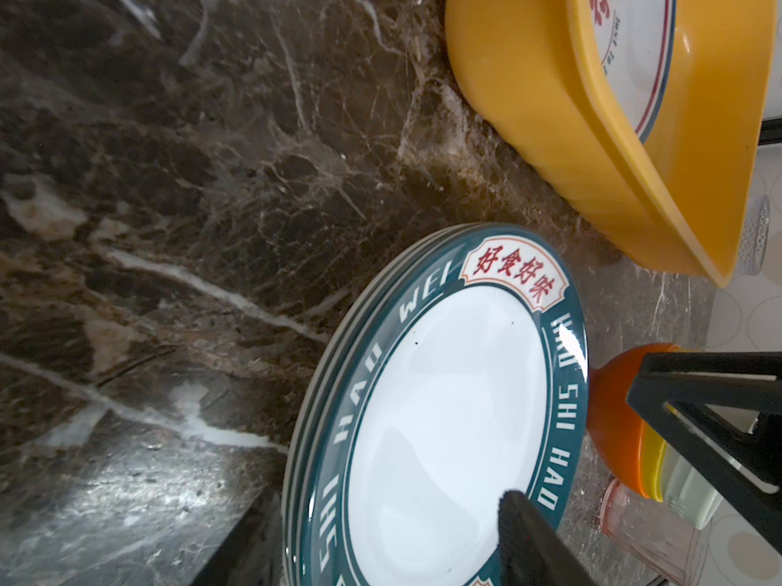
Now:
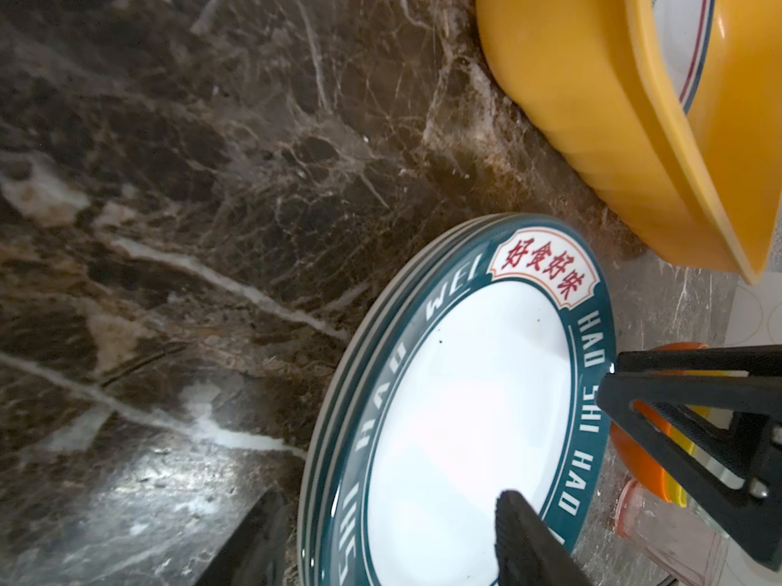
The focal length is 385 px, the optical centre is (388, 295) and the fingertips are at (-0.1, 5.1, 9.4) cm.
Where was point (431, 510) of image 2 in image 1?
[411, 504]
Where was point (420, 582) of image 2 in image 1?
[402, 573]
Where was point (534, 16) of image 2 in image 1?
[495, 44]
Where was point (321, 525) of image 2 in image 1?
[301, 515]
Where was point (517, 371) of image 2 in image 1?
[493, 372]
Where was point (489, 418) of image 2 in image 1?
[467, 416]
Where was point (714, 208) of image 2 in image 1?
[673, 216]
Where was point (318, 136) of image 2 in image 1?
[298, 155]
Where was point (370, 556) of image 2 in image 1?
[351, 545]
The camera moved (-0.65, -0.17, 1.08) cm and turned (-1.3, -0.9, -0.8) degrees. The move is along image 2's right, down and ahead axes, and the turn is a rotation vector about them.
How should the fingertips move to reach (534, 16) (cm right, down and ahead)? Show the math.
Match in image 1: (495, 44)
Lens distortion: small
With the camera's turn undone = (495, 44) rotated by (1.3, 0.9, 0.8) degrees = (507, 32)
Shift in x = 507 - 534 = -27 px
Pixels from centre = 507 - 388 = 119 px
Depth = (focal length * move right - pixels from centre * move ahead) / shift = (385 * (-0.65) - 119 * 1.08) / (-27) = (-250.25 - 128.52) / (-27) = -378.77 / (-27) = 14.0 cm
Right of the camera: about 5.3 cm
Down from the camera: about -9.5 cm
From the fingertips = (right, down, depth) - fingertips = (5.3, -9.5, 14.0) - (-0.1, 5.1, 9.4) = (5.4, -14.6, 4.6) cm
Between the fingers? no
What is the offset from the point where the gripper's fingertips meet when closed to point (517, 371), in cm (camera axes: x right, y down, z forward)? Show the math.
Match in image 1: (493, 372)
Lens distortion: small
With the camera's turn undone = (493, 372) rotated by (1.3, 0.9, 0.8) degrees = (498, 365)
Shift in x = 498 - 517 = -19 px
Pixels from centre = 498 - 388 = 110 px
Depth = (focal length * move right - pixels from centre * move ahead) / shift = (385 * (-0.65) - 110 * 1.08) / (-19) = (-250.25 - 118.8) / (-19) = -369.05 / (-19) = 19.4 cm
Right of the camera: about 6.5 cm
Down from the camera: about 3.6 cm
From the fingertips = (right, down, depth) - fingertips = (6.5, 3.6, 19.4) - (-0.1, 5.1, 9.4) = (6.6, -1.5, 10.0) cm
Between the fingers? no
